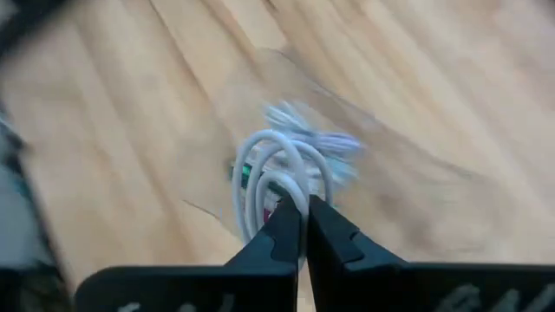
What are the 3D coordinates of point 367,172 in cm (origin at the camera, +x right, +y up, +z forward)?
(11.0, -1.8, 33.4)

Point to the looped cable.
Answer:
(273, 178)

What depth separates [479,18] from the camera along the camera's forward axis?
31.9cm

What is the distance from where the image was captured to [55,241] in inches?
18.53

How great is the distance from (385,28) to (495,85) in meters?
0.140

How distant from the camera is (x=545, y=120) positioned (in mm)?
289

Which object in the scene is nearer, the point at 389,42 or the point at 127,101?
the point at 389,42

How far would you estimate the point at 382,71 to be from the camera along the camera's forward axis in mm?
344

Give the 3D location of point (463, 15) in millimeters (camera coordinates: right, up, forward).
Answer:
(220, 167, 325)

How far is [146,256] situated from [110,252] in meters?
0.068

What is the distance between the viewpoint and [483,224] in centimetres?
29.3

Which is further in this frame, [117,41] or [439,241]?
[117,41]

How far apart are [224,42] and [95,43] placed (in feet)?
0.863

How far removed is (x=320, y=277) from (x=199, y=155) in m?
0.352

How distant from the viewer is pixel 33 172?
51.0 centimetres

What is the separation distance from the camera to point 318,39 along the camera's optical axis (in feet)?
1.225

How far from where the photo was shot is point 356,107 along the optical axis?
34.8cm
